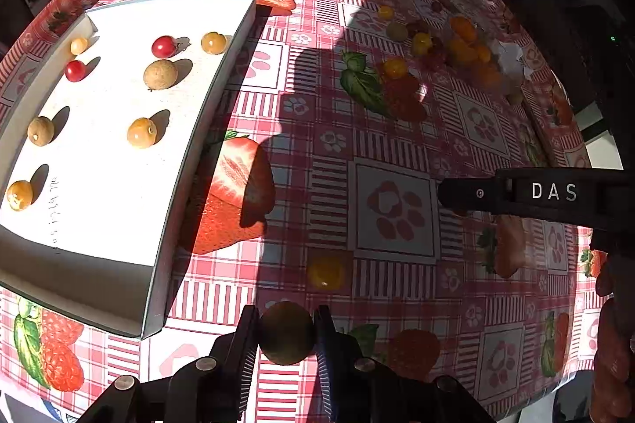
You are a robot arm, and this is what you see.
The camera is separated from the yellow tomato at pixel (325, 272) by 6 inches.
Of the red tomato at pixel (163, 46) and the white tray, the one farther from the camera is the red tomato.
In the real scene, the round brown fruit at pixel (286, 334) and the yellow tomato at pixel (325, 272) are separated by 2 inches, point to point.
